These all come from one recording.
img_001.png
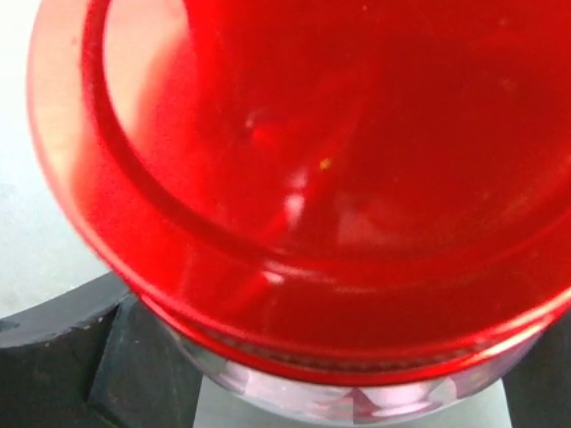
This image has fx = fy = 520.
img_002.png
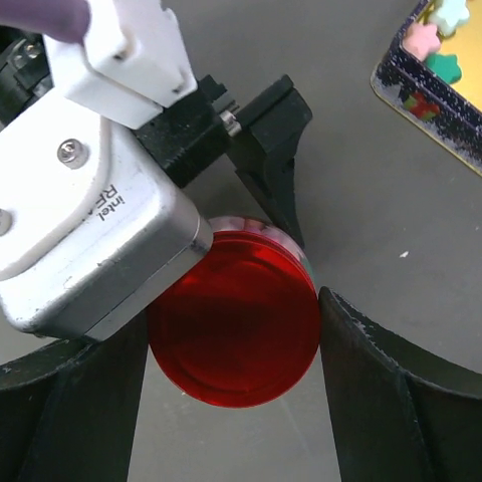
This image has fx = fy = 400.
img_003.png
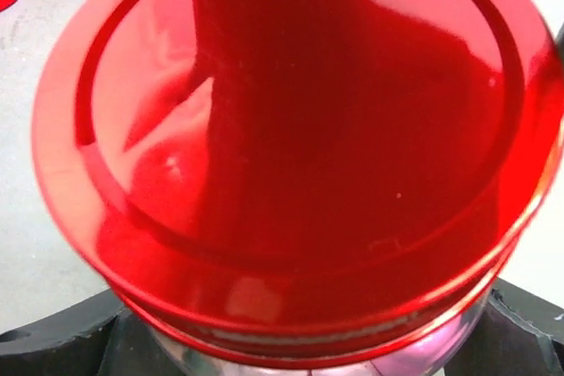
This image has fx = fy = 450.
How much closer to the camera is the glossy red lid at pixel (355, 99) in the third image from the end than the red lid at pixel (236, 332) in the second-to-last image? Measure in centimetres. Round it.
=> 9 cm
